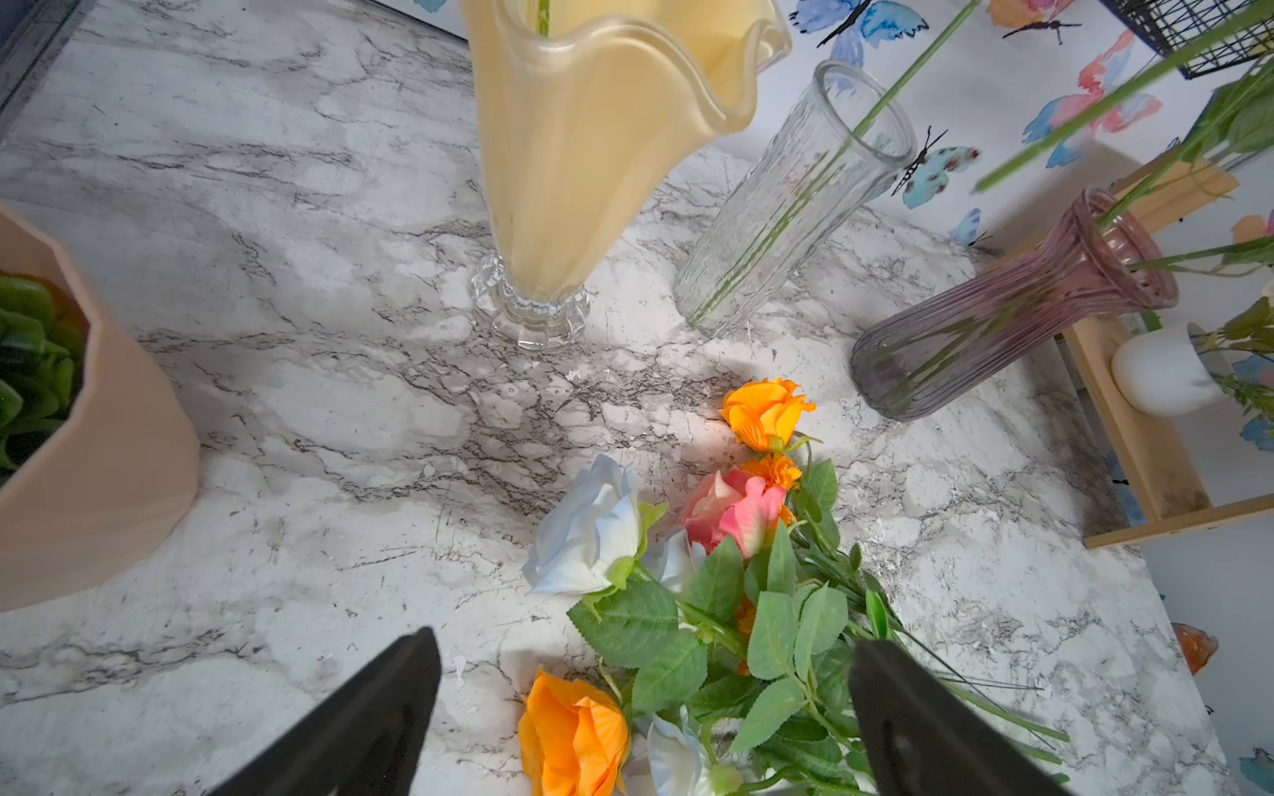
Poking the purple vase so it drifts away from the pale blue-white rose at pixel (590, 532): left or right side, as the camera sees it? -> left
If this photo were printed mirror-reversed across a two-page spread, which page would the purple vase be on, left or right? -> left
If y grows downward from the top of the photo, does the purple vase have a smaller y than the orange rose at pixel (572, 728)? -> yes
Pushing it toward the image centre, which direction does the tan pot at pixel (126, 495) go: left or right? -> right
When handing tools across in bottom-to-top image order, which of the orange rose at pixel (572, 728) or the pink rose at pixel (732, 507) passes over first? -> the orange rose
